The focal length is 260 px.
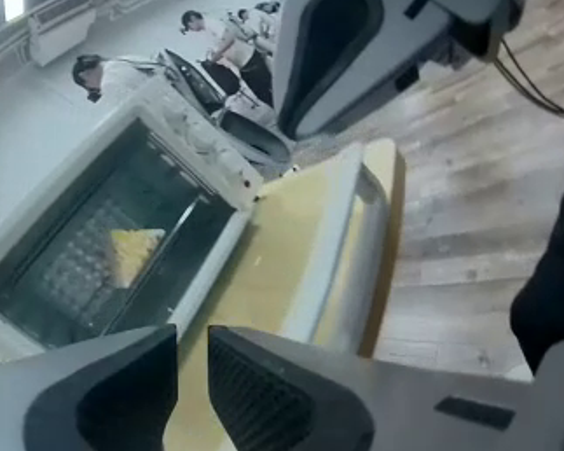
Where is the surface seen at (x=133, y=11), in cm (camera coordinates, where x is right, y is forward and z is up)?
(-208.2, 292.5, 344.8)

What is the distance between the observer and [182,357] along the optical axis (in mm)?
313

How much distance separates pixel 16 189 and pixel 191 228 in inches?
122.41

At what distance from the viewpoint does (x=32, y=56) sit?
1895mm

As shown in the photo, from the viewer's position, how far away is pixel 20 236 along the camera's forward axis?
0.19m

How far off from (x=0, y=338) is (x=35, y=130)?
132.79 inches

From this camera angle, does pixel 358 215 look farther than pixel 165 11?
No

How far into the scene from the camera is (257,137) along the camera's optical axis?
1534 millimetres

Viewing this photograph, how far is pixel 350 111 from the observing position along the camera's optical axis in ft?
0.42

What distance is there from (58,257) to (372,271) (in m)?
0.36

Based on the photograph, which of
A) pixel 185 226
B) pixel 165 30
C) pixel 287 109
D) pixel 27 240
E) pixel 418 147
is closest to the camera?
pixel 287 109

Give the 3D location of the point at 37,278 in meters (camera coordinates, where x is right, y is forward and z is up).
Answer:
(-0.298, 0.235, -0.078)

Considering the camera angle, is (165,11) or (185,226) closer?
(185,226)

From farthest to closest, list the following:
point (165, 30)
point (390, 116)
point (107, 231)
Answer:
point (165, 30) → point (390, 116) → point (107, 231)

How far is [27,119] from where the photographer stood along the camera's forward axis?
1958 mm

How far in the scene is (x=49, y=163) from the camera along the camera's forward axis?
215.5 centimetres

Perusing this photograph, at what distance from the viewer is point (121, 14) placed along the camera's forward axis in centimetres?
274.5

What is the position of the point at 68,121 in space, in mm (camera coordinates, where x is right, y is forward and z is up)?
(-2491, 2311, 1275)

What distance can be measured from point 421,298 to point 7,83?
14.065 ft

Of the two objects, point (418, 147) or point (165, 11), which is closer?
point (418, 147)

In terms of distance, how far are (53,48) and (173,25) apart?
2095mm

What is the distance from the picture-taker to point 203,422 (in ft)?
0.75

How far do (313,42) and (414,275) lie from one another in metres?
1.04
